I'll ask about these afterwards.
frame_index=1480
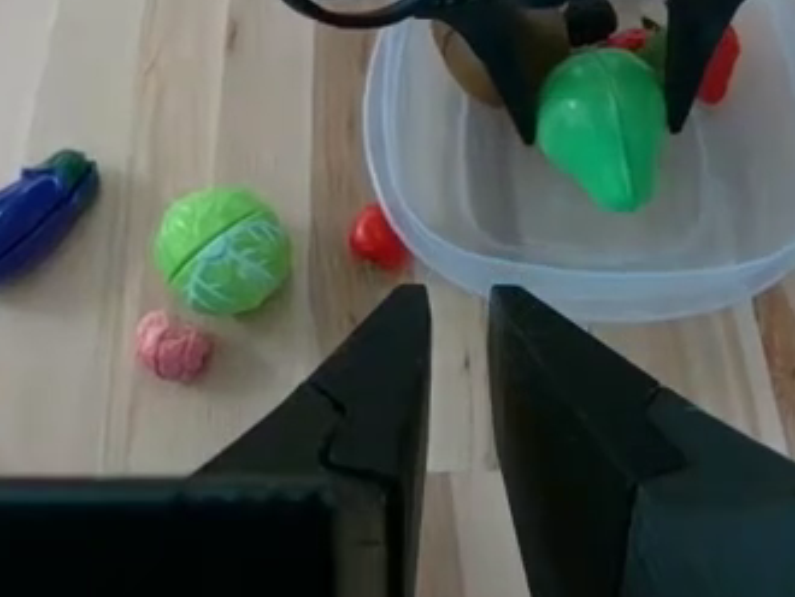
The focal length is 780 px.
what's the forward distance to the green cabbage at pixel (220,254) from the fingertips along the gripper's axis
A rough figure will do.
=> 17 cm.
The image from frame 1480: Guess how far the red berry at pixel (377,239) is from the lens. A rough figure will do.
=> 31 cm.
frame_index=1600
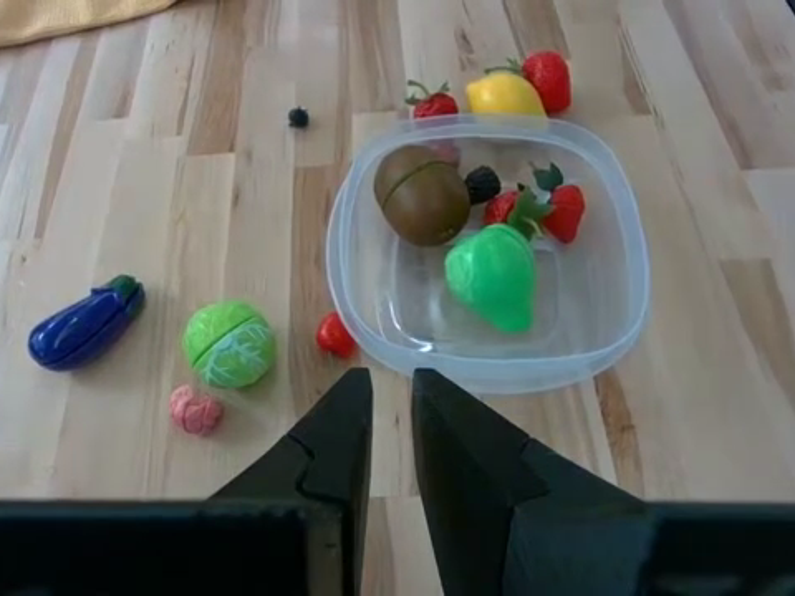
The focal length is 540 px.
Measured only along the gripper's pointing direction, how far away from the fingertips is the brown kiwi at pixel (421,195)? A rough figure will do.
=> 23 cm.
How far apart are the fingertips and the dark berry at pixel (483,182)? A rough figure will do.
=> 27 cm.
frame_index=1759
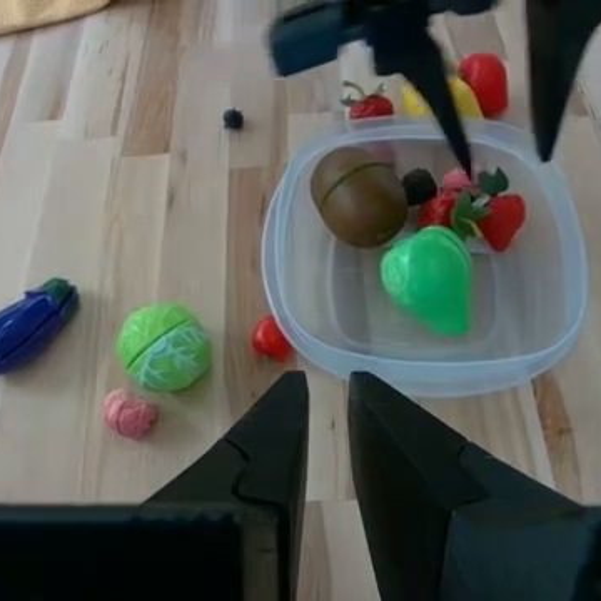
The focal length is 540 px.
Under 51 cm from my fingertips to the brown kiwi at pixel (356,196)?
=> Yes.
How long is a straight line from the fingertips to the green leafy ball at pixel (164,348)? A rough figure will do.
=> 20 cm.
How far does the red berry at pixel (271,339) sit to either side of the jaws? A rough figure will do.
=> Left: 2 cm.
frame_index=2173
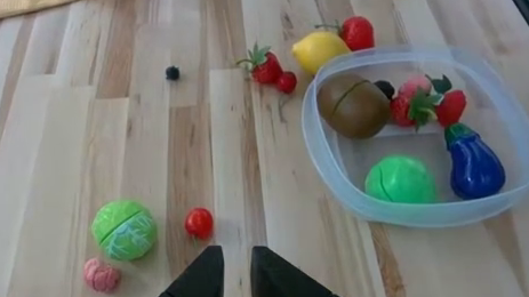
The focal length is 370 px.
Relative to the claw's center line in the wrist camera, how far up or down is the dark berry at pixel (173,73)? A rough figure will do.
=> Up: 5 cm.
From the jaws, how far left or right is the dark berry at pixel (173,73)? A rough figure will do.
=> Left: 5 cm.
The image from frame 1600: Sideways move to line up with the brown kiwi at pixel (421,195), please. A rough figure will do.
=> Right: 3 cm.
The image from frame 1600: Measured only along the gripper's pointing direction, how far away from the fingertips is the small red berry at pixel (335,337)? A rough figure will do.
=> 19 cm.
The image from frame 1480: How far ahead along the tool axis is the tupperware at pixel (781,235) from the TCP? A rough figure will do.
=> 19 cm.
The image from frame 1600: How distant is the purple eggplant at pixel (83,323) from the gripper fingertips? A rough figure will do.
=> 26 cm.
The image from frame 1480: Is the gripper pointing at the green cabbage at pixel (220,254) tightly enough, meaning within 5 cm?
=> No.
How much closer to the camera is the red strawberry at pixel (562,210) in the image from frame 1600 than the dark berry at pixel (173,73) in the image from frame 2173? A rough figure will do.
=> 6 cm.
